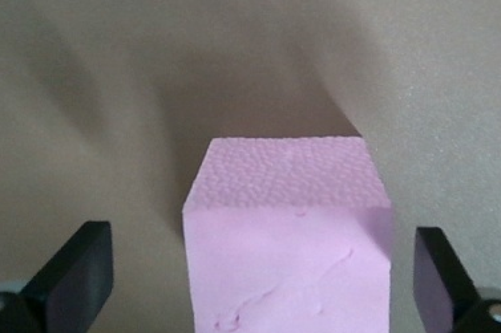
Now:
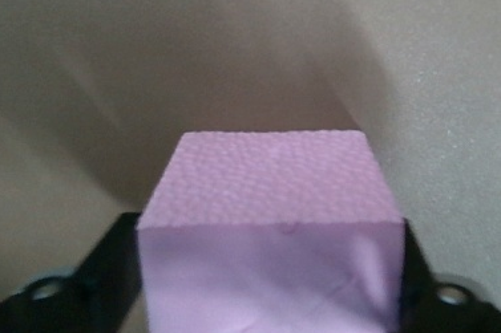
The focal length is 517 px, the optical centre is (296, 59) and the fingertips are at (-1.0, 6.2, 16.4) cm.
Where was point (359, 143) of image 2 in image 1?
[359, 147]
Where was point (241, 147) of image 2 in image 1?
[260, 150]
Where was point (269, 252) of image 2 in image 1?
[286, 231]
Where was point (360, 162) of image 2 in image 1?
[360, 162]
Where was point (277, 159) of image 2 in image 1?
[291, 160]
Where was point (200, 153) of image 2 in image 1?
[227, 155]
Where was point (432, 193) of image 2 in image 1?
[423, 190]
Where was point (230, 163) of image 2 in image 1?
[252, 163]
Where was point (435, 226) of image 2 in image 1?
[425, 219]
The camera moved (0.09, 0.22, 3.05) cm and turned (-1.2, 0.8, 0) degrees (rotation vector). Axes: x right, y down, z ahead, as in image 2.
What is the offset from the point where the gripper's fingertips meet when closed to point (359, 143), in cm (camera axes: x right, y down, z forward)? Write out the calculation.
In image 1: (359, 147)
Lens distortion: small
With the camera's turn undone = (359, 147) rotated by (1.2, -0.8, 0) degrees = (351, 136)
Disparity in x = 351 - 359 = -8 px, too small to triangulate
Estimated depth ≈ 15.8 cm
Right of the camera = (x - centre x) × depth / focal length = (359 - 296) × 15.8 / 517 = 1.9 cm
Down from the camera = (y - centre y) × depth / focal length = (143 - 59) × 15.8 / 517 = 2.6 cm
From the fingertips = (right, down, depth) - fingertips = (1.9, 2.6, 15.8) - (-1.0, 6.2, 16.4) = (2.9, -3.6, -0.6) cm
Would closing now pinch that exact spot? no
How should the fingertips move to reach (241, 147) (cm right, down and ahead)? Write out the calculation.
In image 1: (260, 150)
Lens distortion: small
With the camera's turn undone = (260, 150) rotated by (1.2, -0.8, 0) degrees = (253, 139)
Disparity in x = 253 - 241 = 12 px
Pixels from centre = 253 - 296 = -43 px
Depth = (focal length × move right - pixels from centre × move ahead) / disparity = (517 × 0.09 - (-43) × 3.05) / 12 = (46.53 - (-131.15)) / 12 = 177.68 / 12 = 14.8 cm
Right of the camera = (x - centre x) × depth / focal length = (241 - 296) × 14.8 / 517 = -1.6 cm
Down from the camera = (y - centre y) × depth / focal length = (147 - 59) × 14.8 / 517 = 2.5 cm
From the fingertips = (right, down, depth) - fingertips = (-1.6, 2.5, 14.8) - (-1.0, 6.2, 16.4) = (-0.6, -3.7, -1.6) cm
Would closing now pinch that exact spot? no
